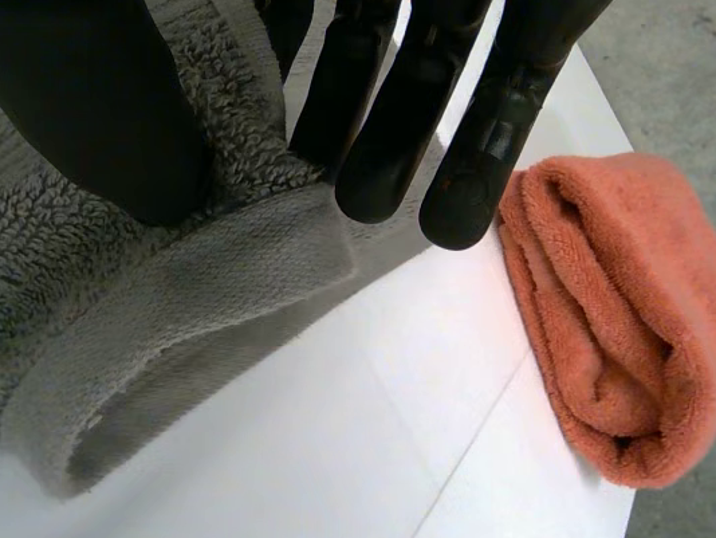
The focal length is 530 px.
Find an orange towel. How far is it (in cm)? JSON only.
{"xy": [614, 252], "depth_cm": 27.5}
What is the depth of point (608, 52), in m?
0.590
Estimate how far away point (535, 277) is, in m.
0.306
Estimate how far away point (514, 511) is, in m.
0.258
